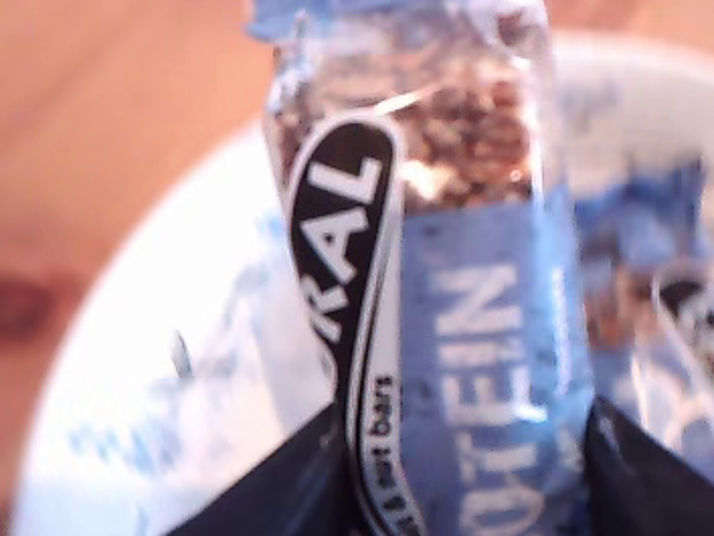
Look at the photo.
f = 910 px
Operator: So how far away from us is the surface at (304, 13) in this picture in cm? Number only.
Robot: 12.0
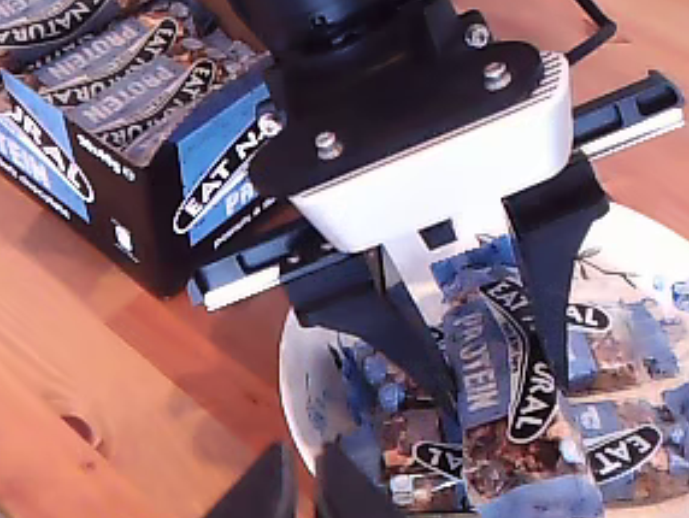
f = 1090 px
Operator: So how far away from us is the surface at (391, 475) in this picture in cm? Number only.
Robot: 40.7
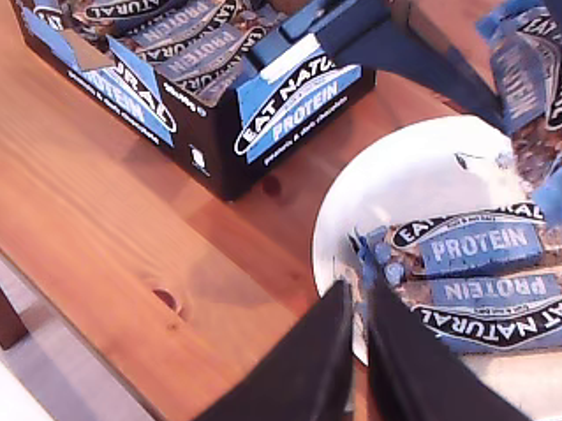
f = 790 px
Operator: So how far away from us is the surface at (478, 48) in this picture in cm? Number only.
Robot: 57.4
